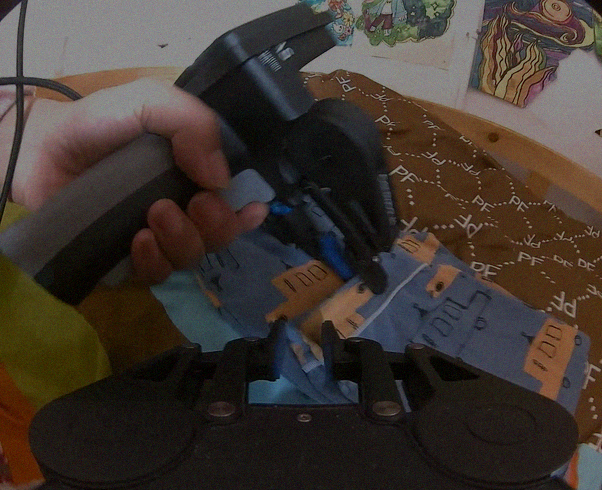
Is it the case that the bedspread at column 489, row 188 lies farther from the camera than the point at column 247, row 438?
yes
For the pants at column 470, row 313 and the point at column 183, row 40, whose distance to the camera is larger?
As for the pants at column 470, row 313 and the point at column 183, row 40, the farther away is the point at column 183, row 40.
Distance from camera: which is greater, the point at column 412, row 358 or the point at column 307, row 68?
Comparing the point at column 412, row 358 with the point at column 307, row 68, the object at greater depth is the point at column 307, row 68.
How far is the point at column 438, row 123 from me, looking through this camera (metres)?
The point at column 438, row 123 is at a depth of 0.407 meters.
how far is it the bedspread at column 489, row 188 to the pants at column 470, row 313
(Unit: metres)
The bedspread at column 489, row 188 and the pants at column 470, row 313 sit about 0.276 meters from each other.
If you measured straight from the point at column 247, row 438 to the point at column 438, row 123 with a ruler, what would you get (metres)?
The Euclidean distance from the point at column 247, row 438 to the point at column 438, row 123 measures 0.512 meters.
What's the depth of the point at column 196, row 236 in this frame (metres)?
From the lens, the point at column 196, row 236 is about 0.121 meters away.
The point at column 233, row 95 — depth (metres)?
Seen from the camera, the point at column 233, row 95 lies at a depth of 0.110 meters.
